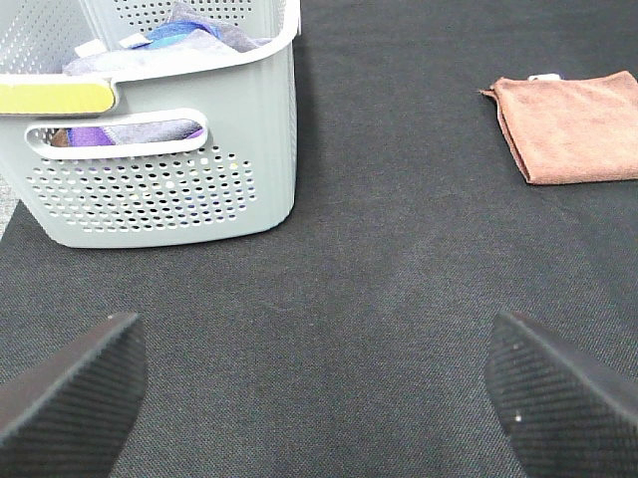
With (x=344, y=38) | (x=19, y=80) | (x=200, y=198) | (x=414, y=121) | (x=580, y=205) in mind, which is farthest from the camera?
(x=344, y=38)

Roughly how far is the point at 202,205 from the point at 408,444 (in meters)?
0.23

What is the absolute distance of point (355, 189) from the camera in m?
0.47

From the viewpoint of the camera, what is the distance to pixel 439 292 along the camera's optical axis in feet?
1.30

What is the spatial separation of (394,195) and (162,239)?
0.702ft

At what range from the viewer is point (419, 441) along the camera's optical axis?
32.7cm

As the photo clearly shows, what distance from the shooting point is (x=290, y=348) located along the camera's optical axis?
37.0 centimetres

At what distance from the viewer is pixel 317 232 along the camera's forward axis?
1.443ft

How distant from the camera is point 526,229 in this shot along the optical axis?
0.44 m

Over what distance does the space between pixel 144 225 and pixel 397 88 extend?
33.2 cm

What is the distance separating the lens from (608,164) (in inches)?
18.29

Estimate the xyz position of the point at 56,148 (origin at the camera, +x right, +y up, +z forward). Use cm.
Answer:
(-17.3, 4.6, 33.0)

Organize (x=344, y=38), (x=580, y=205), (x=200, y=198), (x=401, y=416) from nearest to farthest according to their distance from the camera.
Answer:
(x=401, y=416) < (x=200, y=198) < (x=580, y=205) < (x=344, y=38)

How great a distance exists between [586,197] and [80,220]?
0.44 m

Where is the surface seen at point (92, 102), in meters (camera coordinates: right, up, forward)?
(-0.133, 0.068, 0.293)

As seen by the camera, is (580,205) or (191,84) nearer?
(191,84)

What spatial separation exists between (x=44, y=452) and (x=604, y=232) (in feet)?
1.51

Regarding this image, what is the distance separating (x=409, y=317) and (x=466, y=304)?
0.05 metres

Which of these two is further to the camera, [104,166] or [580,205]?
[580,205]

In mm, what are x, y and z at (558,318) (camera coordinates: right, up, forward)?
(185, -77, 380)

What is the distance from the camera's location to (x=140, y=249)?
0.43 meters

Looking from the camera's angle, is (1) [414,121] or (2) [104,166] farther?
(1) [414,121]

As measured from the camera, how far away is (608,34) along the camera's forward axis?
633 mm
